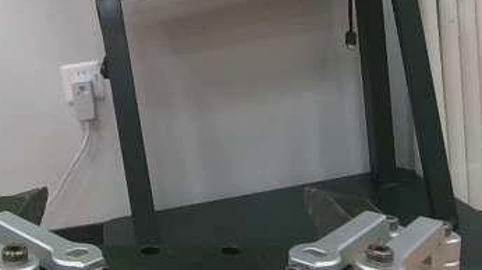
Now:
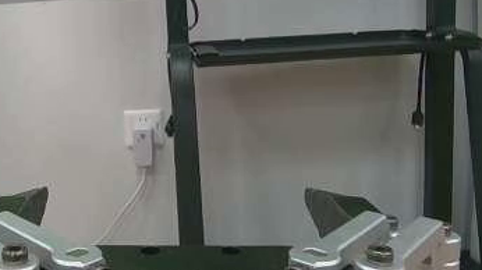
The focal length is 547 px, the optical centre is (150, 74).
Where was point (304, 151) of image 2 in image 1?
[246, 89]
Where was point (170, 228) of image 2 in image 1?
[119, 188]
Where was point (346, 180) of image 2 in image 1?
[290, 114]
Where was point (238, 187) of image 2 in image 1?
[185, 132]
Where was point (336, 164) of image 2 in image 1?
[279, 99]
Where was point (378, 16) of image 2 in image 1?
out of view
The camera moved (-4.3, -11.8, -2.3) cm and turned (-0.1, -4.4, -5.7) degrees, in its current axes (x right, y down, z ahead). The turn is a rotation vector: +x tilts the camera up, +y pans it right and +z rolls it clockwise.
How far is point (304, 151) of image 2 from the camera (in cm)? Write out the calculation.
Match in image 1: (246, 89)
Lens distortion: small
Without the rotation = (246, 89) rotated by (0.1, 4.4, 5.7) degrees = (288, 100)
Disparity in y = 100 - 151 = -51 px
Pixels from centre = 100 - 74 = 26 px
Depth = (focal length × move down - pixels from centre × move ahead) / disparity = (547 × (-11.8) - 26 × (-2.3)) / (-51) = (-6454.6 - (-59.8)) / (-51) = -6394.8 / (-51) = 125.4 cm
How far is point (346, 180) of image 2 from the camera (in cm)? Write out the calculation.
Match in image 1: (290, 114)
Lens distortion: small
Without the rotation = (290, 114) rotated by (0.1, 4.4, 5.7) degrees = (331, 130)
Disparity in y = 130 - 180 = -50 px
Pixels from centre = 130 - 74 = 56 px
Depth = (focal length × move down - pixels from centre × move ahead) / disparity = (547 × (-11.8) - 56 × (-2.3)) / (-50) = (-6454.6 - (-128.8)) / (-50) = -6325.8 / (-50) = 126.5 cm
